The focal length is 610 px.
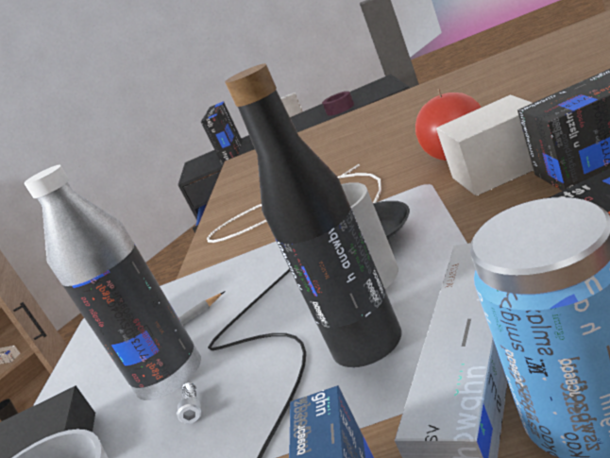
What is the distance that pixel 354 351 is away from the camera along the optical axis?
1.513 ft

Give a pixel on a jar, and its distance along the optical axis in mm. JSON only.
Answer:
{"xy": [567, 328], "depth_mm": 277}

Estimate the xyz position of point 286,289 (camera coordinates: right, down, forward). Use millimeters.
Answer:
(-19, 61, 623)

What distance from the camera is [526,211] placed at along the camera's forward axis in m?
0.316

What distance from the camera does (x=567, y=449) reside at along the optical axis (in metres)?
0.316

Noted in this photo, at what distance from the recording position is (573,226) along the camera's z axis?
0.287m

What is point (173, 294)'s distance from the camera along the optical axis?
0.725m

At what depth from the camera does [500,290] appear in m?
0.288

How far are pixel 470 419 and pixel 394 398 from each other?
97mm

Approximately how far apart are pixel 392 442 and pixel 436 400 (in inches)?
2.16

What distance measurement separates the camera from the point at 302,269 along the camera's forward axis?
0.436 meters

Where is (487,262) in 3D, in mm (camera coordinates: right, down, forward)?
(87, 16, 289)

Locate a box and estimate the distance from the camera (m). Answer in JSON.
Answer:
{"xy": [455, 389], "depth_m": 0.356}

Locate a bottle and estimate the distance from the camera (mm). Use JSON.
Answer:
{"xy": [315, 229], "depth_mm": 418}

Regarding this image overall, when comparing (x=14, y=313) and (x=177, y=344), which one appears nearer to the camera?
(x=177, y=344)

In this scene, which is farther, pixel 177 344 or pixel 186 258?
pixel 186 258

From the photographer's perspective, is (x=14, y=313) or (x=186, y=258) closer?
(x=186, y=258)

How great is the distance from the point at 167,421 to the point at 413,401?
0.236 metres

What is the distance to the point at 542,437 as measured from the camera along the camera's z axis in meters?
0.326

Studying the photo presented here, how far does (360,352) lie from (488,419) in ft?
0.439
